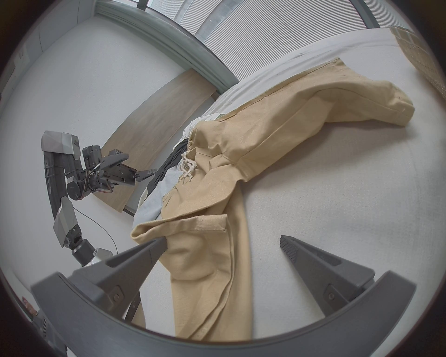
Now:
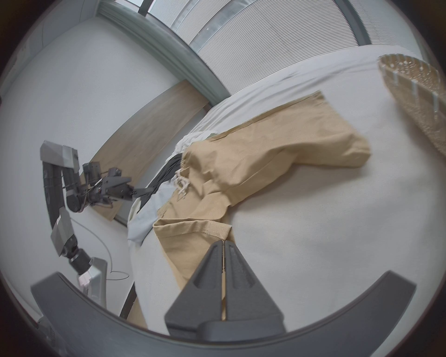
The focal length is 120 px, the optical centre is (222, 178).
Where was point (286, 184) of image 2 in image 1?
[320, 150]
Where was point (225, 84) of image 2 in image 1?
[234, 71]
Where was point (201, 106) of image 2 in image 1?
[209, 93]
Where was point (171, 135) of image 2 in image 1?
[179, 124]
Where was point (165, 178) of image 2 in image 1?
[172, 163]
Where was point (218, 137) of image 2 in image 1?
[228, 116]
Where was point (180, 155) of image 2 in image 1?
[187, 139]
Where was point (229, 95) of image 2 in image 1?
[238, 81]
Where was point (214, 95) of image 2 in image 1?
[222, 82]
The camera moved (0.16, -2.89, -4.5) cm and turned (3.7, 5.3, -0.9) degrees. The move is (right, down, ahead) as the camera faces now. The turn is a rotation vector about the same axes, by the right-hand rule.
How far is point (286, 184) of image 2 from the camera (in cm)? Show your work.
Match in image 1: (320, 150)
Lens distortion: too large to triangulate
Depth ≈ 15.2 cm
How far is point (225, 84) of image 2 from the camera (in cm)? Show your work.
Match in image 1: (234, 71)
Lens distortion: too large to triangulate
Depth ≈ 108.8 cm
